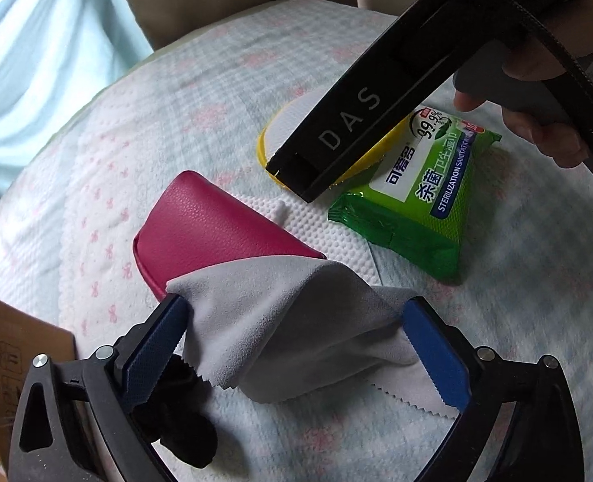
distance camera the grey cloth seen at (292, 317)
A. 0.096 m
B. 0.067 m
A
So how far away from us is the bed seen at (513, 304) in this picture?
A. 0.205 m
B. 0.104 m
B
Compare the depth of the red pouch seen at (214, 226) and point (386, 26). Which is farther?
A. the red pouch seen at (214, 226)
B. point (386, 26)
B
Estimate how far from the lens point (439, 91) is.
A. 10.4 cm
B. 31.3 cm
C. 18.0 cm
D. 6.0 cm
C
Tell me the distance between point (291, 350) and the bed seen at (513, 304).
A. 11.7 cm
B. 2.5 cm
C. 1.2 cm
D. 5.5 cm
A
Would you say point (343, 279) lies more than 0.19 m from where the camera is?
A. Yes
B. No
B
